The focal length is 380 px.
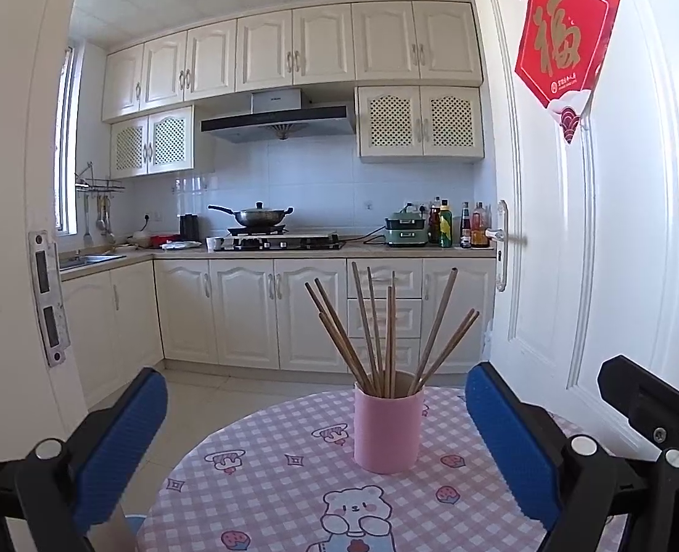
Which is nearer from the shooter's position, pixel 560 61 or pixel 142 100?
pixel 560 61

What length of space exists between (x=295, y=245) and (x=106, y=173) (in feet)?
5.125

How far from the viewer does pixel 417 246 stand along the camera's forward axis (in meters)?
2.119

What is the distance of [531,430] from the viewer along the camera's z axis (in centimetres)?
7.9

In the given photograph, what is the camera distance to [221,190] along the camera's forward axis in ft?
8.488

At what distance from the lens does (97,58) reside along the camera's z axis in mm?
2032

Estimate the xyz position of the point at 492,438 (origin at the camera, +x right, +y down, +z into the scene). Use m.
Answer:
(0.044, 0.046, 0.095)

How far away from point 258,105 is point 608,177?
2053 millimetres

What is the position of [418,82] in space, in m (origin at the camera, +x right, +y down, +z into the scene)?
(0.481, -1.134, 2.022)

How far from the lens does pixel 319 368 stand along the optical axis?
2168mm

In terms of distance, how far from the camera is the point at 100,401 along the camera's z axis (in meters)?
1.627

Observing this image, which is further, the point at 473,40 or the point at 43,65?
the point at 473,40

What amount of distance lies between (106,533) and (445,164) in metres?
2.489

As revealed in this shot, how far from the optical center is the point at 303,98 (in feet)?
7.135

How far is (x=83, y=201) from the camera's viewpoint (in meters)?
2.140

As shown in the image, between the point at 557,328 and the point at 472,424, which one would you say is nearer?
the point at 472,424

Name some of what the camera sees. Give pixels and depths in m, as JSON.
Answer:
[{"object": "open white door", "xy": [623, 190], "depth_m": 0.491}, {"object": "pink cup", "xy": [388, 430], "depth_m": 0.403}]

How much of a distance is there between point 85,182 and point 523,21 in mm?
2623
